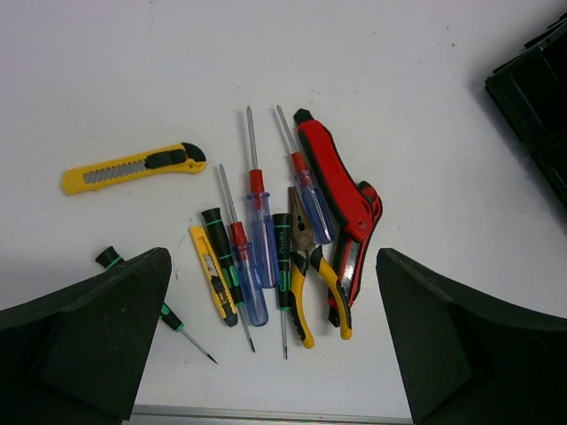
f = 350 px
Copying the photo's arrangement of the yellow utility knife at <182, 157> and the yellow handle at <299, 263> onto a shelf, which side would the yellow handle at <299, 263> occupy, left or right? Right
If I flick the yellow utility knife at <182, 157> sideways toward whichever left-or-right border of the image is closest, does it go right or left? Left
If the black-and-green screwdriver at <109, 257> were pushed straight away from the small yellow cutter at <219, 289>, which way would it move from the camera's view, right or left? Left
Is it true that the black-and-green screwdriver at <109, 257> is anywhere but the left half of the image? No
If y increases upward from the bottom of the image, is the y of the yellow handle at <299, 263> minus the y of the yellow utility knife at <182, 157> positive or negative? Negative
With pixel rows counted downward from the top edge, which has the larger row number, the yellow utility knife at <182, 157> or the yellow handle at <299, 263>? The yellow handle
